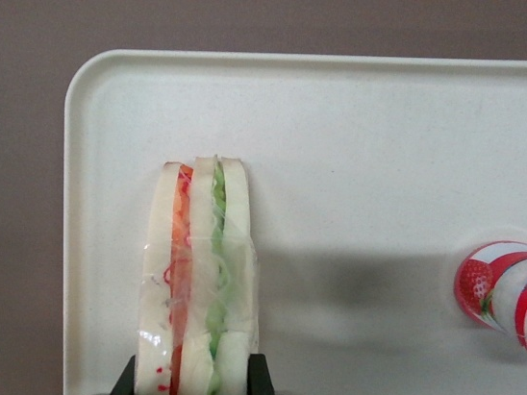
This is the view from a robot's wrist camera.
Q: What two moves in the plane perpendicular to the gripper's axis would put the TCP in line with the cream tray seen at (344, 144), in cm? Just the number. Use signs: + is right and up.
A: [8.2, 9.5]
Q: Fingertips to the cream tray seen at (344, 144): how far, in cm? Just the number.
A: 14.0
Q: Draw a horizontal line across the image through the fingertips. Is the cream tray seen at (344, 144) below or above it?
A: above
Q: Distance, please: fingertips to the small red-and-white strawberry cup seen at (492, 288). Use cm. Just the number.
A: 14.6
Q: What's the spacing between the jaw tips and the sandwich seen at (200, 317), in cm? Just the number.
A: 2.8
